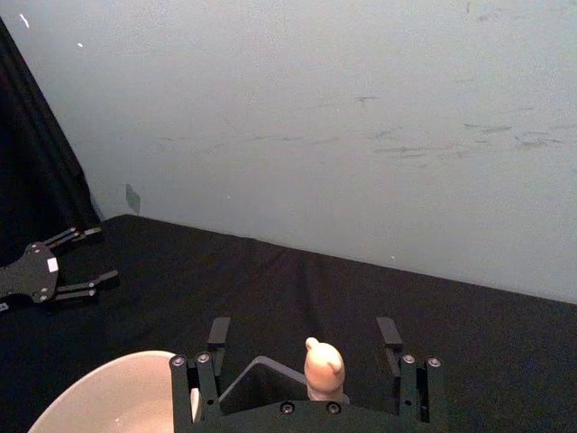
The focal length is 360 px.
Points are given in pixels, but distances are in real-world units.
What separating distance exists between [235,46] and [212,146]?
6.66 inches

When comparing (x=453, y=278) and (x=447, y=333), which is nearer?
(x=447, y=333)

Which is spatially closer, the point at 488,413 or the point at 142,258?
the point at 488,413

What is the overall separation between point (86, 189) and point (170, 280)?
0.565m

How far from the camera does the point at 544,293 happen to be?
37.4 cm

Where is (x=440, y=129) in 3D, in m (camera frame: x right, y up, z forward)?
(0.156, 0.089, 0.358)

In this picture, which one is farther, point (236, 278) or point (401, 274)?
point (236, 278)

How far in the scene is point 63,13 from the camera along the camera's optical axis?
648 mm

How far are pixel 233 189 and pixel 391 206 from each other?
273mm

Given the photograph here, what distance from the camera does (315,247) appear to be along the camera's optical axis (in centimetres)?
54.5

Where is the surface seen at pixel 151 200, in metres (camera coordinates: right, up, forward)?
(-0.299, 0.036, 0.784)

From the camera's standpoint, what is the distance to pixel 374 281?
446 millimetres

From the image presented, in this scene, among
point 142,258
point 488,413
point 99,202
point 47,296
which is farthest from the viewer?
point 99,202

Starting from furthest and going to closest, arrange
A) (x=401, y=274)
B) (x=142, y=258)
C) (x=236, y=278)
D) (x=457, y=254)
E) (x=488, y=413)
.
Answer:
(x=142, y=258) → (x=236, y=278) → (x=401, y=274) → (x=457, y=254) → (x=488, y=413)

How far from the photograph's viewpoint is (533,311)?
353mm

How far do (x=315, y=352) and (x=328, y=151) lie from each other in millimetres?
329

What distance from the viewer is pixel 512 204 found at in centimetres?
35.0

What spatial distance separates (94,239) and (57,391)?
0.561ft

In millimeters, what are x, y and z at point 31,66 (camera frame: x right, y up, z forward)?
(-594, 350, 818)

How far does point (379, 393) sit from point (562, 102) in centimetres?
29.3

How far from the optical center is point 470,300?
384 millimetres

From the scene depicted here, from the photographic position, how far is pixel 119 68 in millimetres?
626

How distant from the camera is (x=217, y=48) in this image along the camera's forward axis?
476 millimetres
